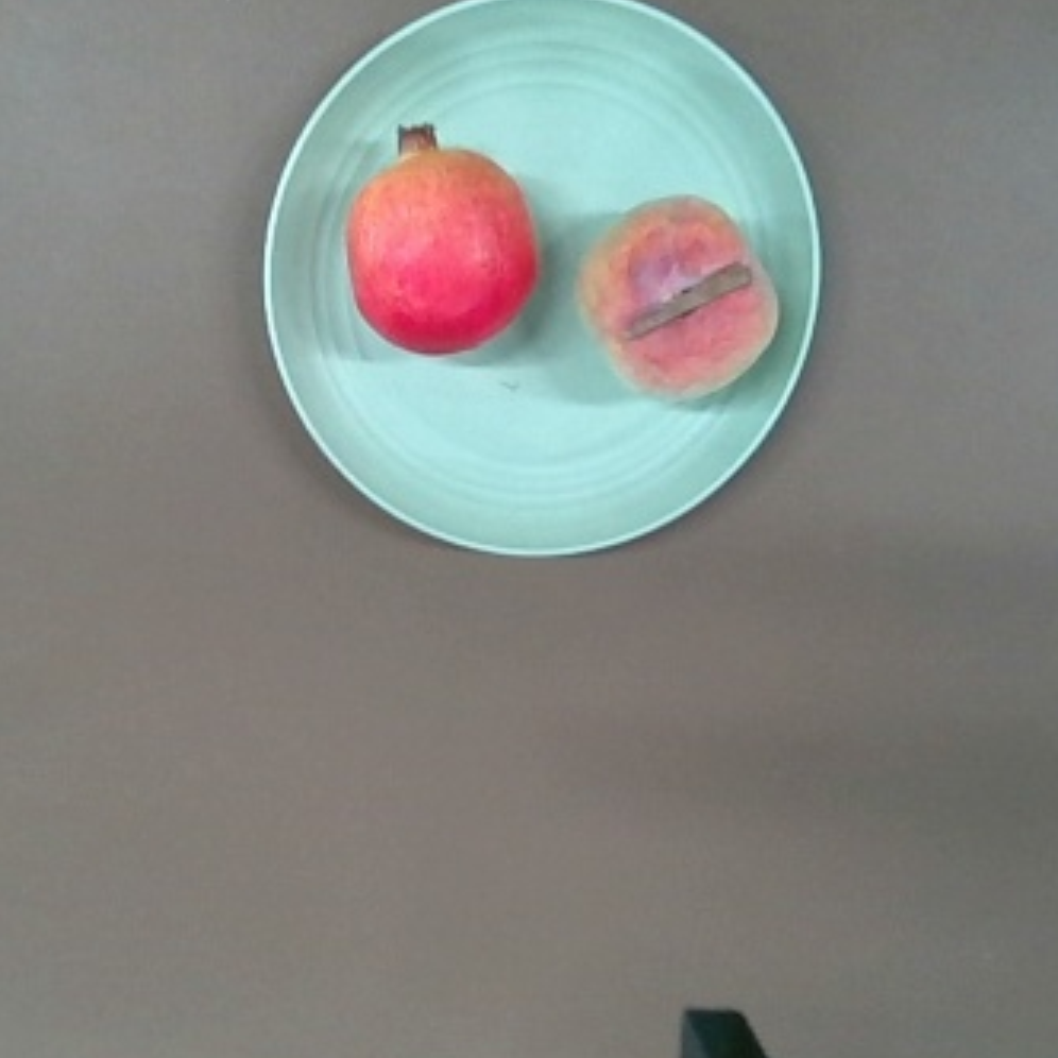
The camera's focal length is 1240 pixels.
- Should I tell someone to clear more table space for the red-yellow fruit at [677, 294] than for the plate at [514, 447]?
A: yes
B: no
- B
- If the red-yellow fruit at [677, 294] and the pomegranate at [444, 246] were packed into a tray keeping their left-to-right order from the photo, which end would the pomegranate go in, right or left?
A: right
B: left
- B
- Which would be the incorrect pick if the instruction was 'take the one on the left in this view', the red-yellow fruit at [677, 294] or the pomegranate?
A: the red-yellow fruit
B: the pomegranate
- A
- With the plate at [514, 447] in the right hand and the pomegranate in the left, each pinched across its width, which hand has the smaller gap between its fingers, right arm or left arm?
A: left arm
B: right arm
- A
